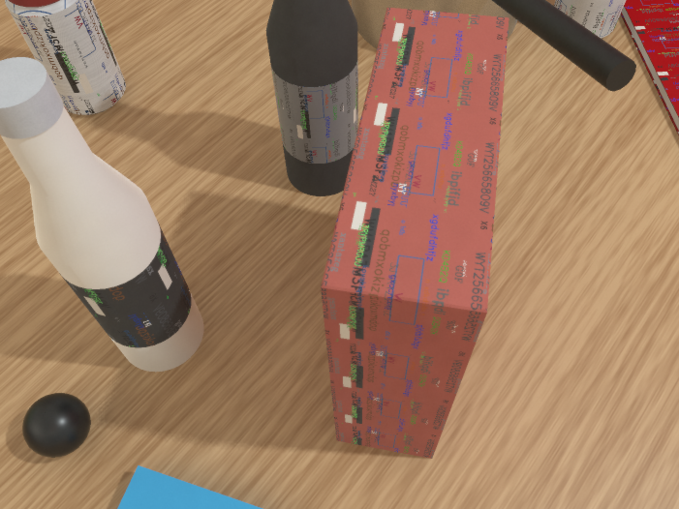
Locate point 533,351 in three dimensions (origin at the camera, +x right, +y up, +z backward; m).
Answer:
(0.133, -0.067, -0.428)

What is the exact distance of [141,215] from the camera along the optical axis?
0.321 metres

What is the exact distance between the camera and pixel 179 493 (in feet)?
1.193

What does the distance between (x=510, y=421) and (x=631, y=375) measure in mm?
89

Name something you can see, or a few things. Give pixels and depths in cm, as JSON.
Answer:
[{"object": "ball", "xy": [56, 425], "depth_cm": 36.9}, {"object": "box", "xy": [416, 229], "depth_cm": 24.4}, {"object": "bottle", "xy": [92, 221], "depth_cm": 29.8}]

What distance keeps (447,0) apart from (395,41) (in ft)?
0.844

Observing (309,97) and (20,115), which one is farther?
(309,97)

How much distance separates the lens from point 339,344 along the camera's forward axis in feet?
0.888

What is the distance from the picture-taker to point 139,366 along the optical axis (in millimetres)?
422

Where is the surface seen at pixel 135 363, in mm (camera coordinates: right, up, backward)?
(-140, -75, -421)

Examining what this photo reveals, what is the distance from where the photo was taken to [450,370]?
271mm

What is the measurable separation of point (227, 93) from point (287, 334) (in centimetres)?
25.6

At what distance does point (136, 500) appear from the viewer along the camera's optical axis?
362 millimetres

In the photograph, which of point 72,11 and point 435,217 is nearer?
point 435,217

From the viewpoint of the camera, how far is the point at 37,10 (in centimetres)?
47.2

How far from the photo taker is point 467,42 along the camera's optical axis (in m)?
0.303

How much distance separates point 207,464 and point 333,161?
0.235 meters
